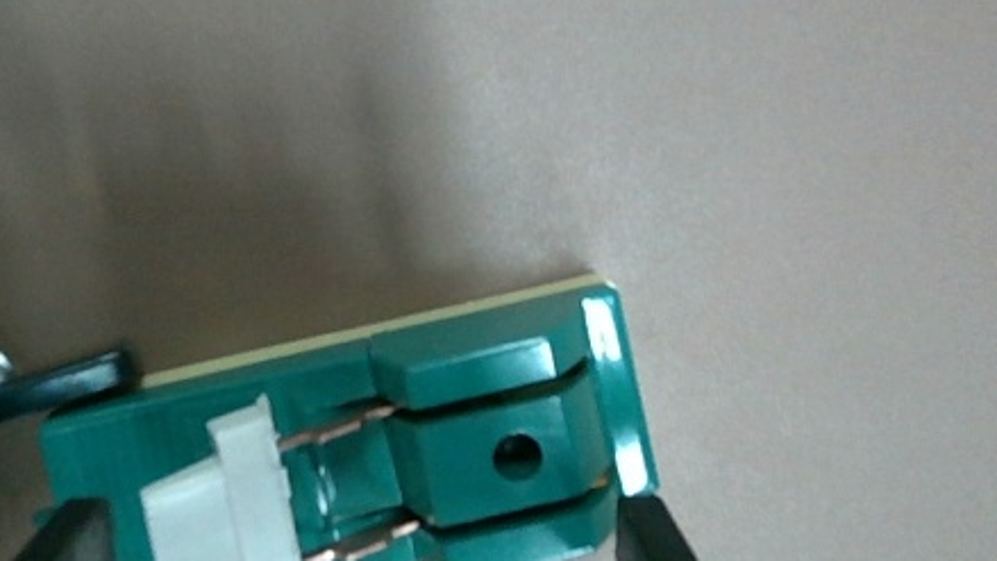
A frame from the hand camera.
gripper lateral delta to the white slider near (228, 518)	2 centimetres to the left
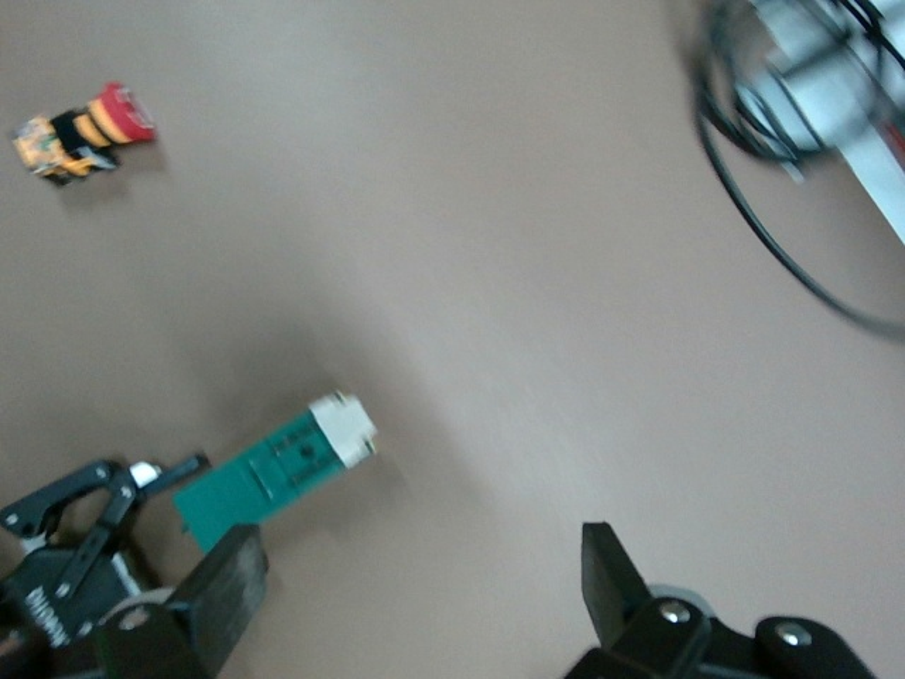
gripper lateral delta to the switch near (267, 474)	10 centimetres to the left
